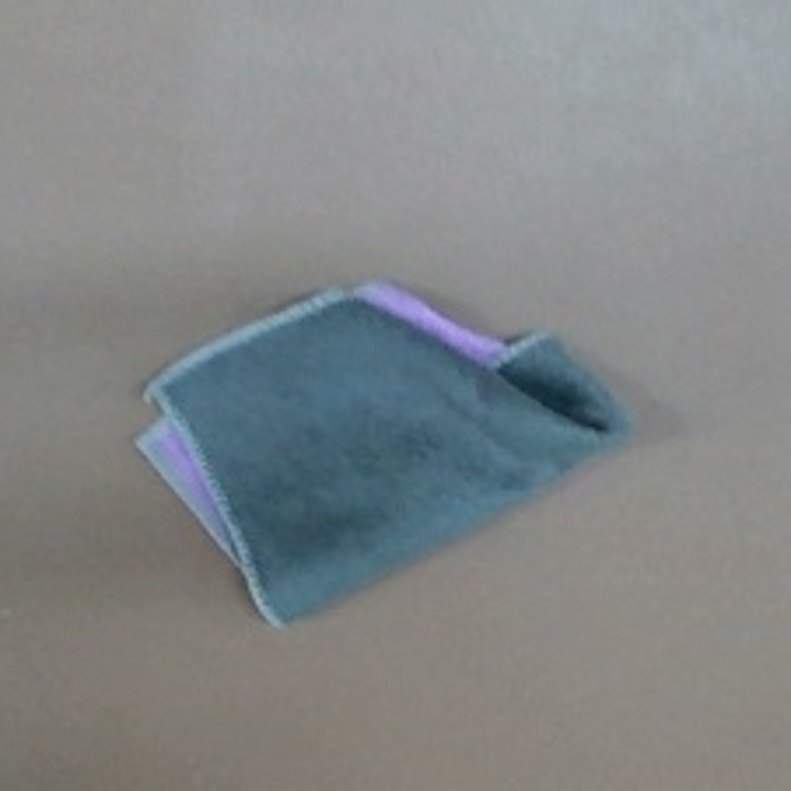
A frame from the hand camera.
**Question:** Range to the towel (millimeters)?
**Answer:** 575

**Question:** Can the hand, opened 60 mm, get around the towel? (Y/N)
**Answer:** N

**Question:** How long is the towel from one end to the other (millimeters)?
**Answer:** 166

